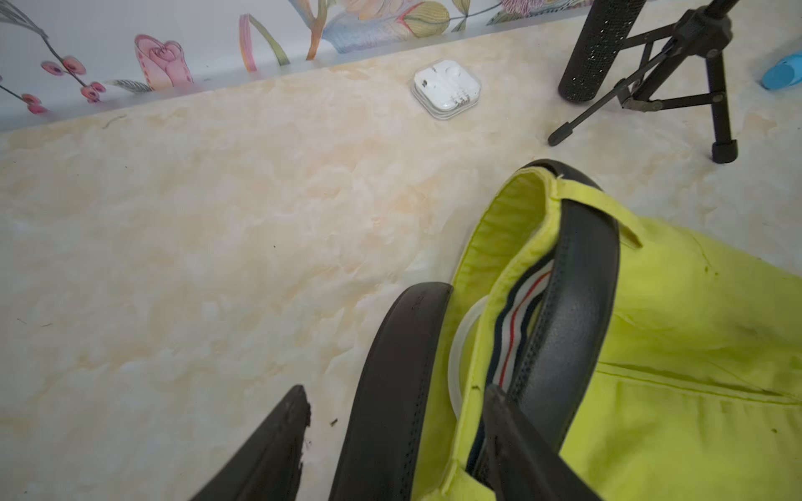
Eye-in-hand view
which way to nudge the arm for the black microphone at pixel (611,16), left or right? Right
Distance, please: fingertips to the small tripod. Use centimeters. 33.4 cm
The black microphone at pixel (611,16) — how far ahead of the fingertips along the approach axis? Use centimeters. 23.1 cm
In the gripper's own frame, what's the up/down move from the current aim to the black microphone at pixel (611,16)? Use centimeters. 14.2 cm up
